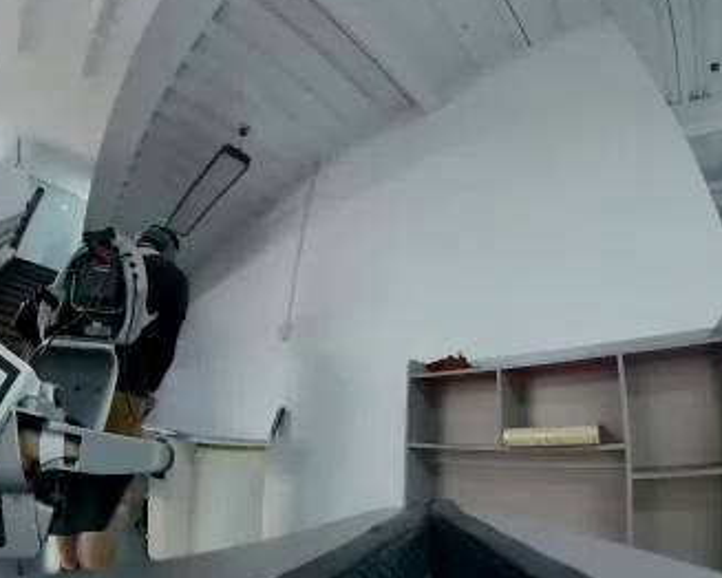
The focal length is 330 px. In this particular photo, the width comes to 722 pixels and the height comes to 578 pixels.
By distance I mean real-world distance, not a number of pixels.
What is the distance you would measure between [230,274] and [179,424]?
4.745 feet

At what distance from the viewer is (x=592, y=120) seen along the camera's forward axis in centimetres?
100.4

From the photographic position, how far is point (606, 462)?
0.613m

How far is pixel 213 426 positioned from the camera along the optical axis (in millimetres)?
2265

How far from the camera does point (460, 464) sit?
90.5 cm

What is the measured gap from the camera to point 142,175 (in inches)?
104.47

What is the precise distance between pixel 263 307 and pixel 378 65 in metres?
1.620

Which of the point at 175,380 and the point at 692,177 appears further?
the point at 175,380

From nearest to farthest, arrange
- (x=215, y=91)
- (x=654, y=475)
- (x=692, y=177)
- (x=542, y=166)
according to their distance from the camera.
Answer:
(x=654, y=475), (x=692, y=177), (x=542, y=166), (x=215, y=91)

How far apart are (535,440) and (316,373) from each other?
1.121m

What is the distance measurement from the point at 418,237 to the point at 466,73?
3.429 ft

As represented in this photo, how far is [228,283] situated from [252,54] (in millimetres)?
1793

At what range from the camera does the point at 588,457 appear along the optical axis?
2.131ft

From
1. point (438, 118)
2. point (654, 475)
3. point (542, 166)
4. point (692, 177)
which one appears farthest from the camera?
point (438, 118)

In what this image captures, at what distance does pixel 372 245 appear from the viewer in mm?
1623

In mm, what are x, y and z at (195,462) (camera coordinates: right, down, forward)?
(-664, 638, 1154)

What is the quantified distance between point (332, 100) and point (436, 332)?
1628mm

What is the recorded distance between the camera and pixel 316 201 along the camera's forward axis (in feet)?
7.329

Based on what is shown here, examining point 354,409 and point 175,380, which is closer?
point 354,409

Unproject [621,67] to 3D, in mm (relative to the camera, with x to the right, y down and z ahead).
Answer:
(978, -950, 989)

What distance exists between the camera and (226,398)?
2.232m

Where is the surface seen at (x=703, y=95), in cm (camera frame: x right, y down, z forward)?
(191.2, -126.9, 123.9)

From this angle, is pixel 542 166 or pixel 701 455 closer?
pixel 701 455
